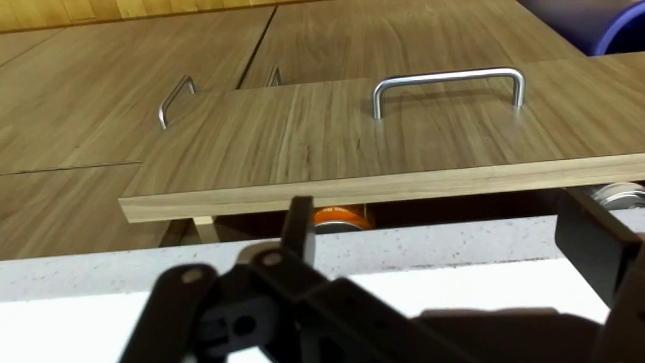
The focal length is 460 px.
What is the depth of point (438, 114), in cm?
34.9
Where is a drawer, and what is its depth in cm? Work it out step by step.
Position in the image: (461, 27)
Endpoints: (260, 46), (540, 21)
Size in pixels = sqrt((540 - 260)^2 + (46 - 21)^2) = 281 px
Real size ≈ 41.8 cm
Distance = focal length * real size / size in pixels = 460 * 41.8 / 281 = 68.4 cm
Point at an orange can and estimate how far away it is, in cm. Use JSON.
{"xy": [337, 219], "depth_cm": 30.3}
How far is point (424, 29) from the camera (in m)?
0.687
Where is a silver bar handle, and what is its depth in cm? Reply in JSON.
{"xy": [439, 77], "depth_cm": 34.7}
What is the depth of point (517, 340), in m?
0.089
